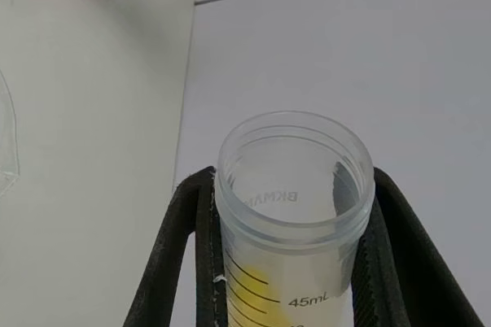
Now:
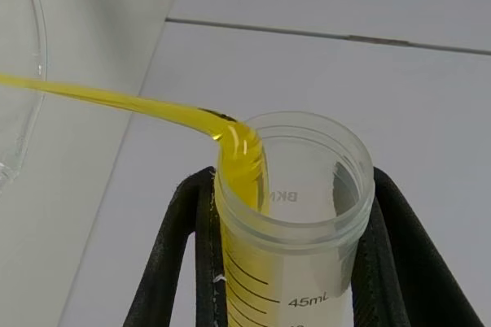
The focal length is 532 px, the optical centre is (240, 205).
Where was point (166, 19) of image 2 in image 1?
[195, 3]
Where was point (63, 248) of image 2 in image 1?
[145, 228]
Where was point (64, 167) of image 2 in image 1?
[127, 160]
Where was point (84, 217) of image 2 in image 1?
[159, 198]
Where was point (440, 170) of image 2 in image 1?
[470, 73]
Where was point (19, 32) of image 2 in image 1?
[52, 61]
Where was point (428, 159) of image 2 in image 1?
[457, 65]
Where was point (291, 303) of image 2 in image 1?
moved
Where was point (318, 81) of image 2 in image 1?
[338, 19]
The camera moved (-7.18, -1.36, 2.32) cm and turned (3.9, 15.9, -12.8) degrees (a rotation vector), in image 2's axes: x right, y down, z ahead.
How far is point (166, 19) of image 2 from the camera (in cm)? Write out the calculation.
In image 1: (195, 3)
Lens distortion: small
Corrected for the turn = (195, 3) rotated by (-3.9, -15.9, 12.8) degrees = (88, 12)
Shift in x = 88 - 166 = -78 px
Pixels from centre = 88 - 240 = -152 px
Depth = (focal length * move right - pixels from centre * move ahead) / shift = (532 * (-7.18) - (-152) * 2.32) / (-78) = (-3819.76 - (-352.64)) / (-78) = -3467.12 / (-78) = 44.5 cm
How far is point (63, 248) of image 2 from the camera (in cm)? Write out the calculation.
In image 1: (145, 228)
Lens distortion: small
Corrected for the turn = (145, 228) rotated by (-3.9, -15.9, 12.8) degrees = (-27, 227)
Shift in x = -27 - 63 = -90 px
Pixels from centre = -27 - 240 = -267 px
Depth = (focal length * move right - pixels from centre * move ahead) / shift = (532 * (-7.18) - (-267) * 2.32) / (-90) = (-3819.76 - (-619.44)) / (-90) = -3200.32 / (-90) = 35.6 cm
